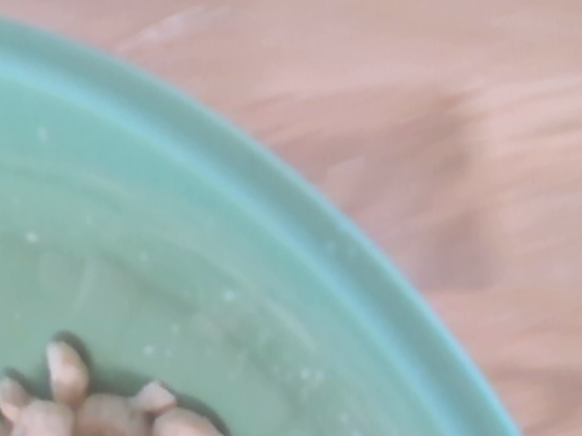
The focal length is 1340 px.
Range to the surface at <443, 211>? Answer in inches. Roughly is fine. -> 13 in
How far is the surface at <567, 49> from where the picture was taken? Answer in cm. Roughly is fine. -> 34 cm
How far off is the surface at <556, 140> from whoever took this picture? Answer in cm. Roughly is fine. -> 33 cm
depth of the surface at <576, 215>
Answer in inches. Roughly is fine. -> 13 in
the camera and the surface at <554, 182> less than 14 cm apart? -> nope
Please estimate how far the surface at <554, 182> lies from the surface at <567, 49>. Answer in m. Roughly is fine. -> 0.03 m
